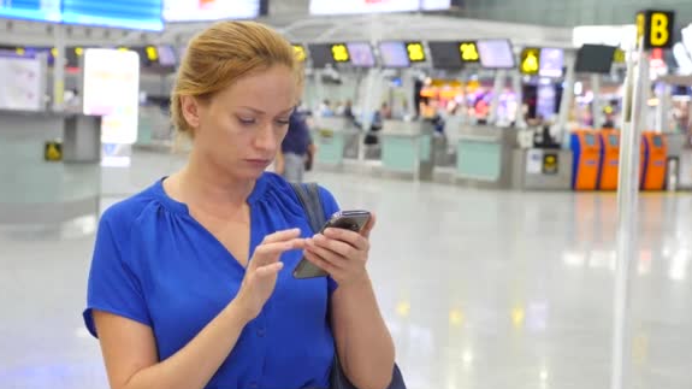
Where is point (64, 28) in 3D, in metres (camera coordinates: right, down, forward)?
(-3.36, -1.98, 13.39)

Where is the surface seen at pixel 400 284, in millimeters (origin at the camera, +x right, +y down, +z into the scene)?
(394, 657, 8153)

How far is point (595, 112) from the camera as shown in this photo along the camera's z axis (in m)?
23.0

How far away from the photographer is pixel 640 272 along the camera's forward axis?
370 inches

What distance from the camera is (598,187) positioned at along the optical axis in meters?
20.3

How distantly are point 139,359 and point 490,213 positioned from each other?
42.4 ft

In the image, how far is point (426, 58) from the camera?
22855 mm

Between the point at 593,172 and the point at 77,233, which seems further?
the point at 593,172

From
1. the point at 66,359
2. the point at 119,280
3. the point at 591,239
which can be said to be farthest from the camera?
the point at 591,239

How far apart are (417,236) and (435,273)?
8.59 ft

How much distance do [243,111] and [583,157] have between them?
18708mm

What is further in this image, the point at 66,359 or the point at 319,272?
the point at 66,359

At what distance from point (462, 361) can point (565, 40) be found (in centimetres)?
2672

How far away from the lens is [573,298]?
313 inches

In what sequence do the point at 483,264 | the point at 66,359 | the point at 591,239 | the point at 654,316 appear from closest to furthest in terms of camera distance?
the point at 66,359 → the point at 654,316 → the point at 483,264 → the point at 591,239

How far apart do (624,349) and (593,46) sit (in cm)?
1512

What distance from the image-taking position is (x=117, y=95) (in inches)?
556

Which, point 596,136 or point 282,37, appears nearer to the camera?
point 282,37

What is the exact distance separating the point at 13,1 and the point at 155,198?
452 inches

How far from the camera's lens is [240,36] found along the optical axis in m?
1.78

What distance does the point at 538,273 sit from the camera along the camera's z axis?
9068 millimetres

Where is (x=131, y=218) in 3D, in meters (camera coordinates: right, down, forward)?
(-0.35, 0.04, 1.82)

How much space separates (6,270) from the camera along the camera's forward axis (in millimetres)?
8178
